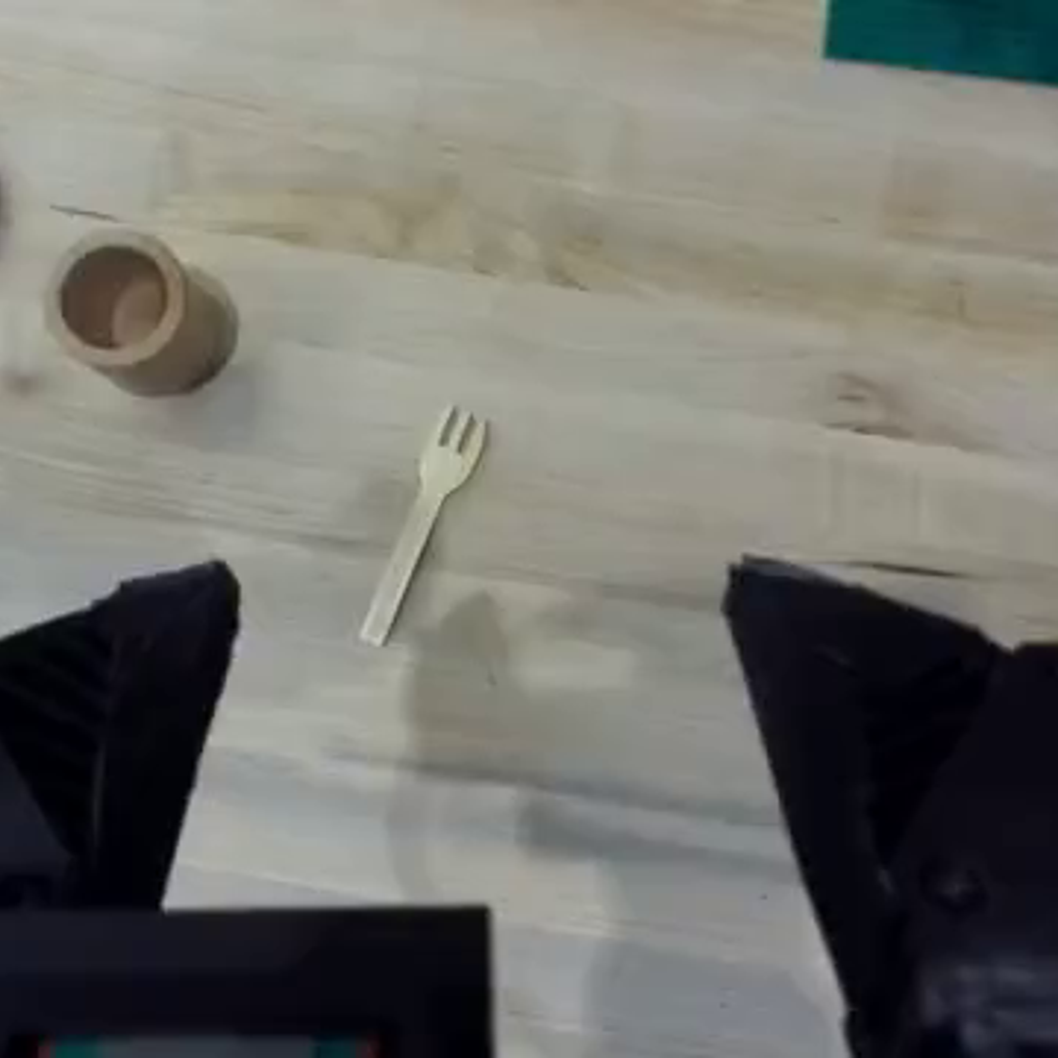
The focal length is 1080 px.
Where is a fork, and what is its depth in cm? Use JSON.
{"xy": [451, 454], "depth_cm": 47.9}
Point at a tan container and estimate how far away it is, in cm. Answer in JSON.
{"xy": [139, 312], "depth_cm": 47.1}
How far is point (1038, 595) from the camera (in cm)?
47.5
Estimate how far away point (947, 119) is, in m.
0.499
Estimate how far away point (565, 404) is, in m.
0.486
